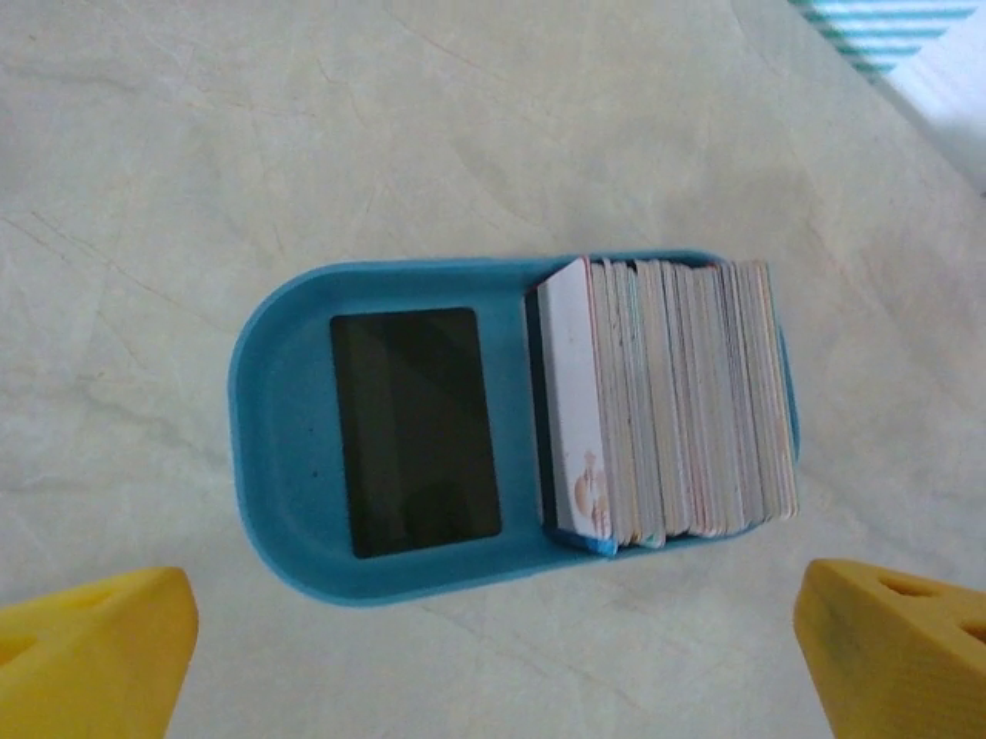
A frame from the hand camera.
<question>If I wanted my jaws lined up with the blue tray at x=285, y=430, how far would I slide sideways?</question>
<answer>It's 7.1 cm left.</answer>
<question>the depth at the blue tray at x=285, y=430?</question>
<answer>It's roughly 20.9 cm from the lens.</answer>
